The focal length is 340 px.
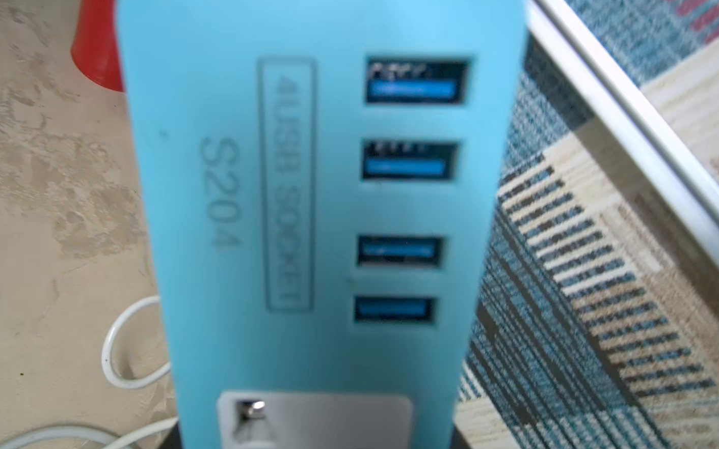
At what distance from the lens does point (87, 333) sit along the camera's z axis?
0.278m

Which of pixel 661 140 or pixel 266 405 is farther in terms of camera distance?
pixel 661 140

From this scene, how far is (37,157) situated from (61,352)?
0.621 feet

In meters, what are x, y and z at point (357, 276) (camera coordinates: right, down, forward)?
(-0.001, 0.007, 0.053)

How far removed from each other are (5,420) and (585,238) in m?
0.524

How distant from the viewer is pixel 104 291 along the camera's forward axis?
0.987 feet

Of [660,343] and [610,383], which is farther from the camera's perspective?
[610,383]

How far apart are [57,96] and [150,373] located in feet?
1.024

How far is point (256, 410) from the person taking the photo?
0.200 feet

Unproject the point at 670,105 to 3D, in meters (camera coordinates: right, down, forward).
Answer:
(0.257, -0.094, 0.325)

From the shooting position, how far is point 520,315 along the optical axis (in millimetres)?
436

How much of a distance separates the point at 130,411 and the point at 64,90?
344 mm

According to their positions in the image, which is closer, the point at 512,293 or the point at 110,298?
the point at 110,298

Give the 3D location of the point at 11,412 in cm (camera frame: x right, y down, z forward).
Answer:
(-25.8, 13.0, 22.5)

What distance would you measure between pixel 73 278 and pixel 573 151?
19.42 inches

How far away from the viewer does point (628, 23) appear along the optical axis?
0.323 metres

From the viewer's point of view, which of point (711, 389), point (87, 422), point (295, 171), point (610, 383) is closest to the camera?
point (295, 171)

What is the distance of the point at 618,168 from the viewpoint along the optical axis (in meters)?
0.355

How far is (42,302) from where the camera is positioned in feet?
0.864

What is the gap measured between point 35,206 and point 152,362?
17.9 centimetres

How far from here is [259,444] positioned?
6.1cm

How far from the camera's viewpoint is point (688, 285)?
355 mm

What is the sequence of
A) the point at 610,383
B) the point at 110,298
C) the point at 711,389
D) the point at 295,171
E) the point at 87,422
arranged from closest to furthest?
the point at 295,171 < the point at 87,422 < the point at 110,298 < the point at 711,389 < the point at 610,383
